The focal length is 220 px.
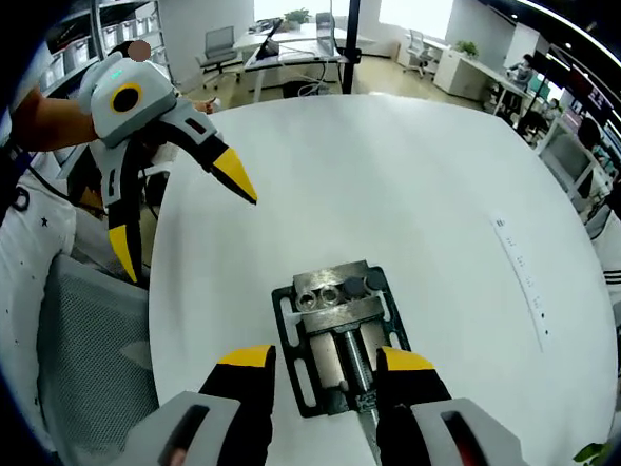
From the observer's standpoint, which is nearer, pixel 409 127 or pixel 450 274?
pixel 450 274

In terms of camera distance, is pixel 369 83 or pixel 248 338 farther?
pixel 369 83

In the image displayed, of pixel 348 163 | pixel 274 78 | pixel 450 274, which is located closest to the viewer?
pixel 450 274

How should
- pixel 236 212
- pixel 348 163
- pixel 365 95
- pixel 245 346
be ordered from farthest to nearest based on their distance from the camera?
pixel 365 95, pixel 348 163, pixel 236 212, pixel 245 346

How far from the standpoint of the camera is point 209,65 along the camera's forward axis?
7.053 ft

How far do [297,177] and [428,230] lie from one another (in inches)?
8.80

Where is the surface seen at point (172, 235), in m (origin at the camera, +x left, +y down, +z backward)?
(0.216, 0.002, -0.301)

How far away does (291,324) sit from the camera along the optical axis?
236mm

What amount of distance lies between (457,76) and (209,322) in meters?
3.80

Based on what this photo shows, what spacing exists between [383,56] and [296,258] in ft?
16.18

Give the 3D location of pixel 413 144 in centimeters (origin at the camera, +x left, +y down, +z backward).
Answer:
(-22.2, -19.3, -42.1)

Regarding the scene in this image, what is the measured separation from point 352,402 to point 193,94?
137.21 inches

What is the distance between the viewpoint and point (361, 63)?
2.91 meters

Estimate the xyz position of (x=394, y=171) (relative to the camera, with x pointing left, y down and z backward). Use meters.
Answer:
(-0.151, -0.112, -0.371)

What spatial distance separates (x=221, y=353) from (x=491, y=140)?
2.765 feet

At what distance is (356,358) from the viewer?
0.603 feet

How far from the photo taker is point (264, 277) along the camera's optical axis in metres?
0.27

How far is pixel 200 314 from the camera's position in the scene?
24.1 centimetres

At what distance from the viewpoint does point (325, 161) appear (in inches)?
14.95

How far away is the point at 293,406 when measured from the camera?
0.614ft

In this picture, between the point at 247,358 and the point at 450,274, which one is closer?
the point at 247,358

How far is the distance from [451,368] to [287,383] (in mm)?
201

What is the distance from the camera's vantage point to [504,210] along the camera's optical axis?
332 millimetres
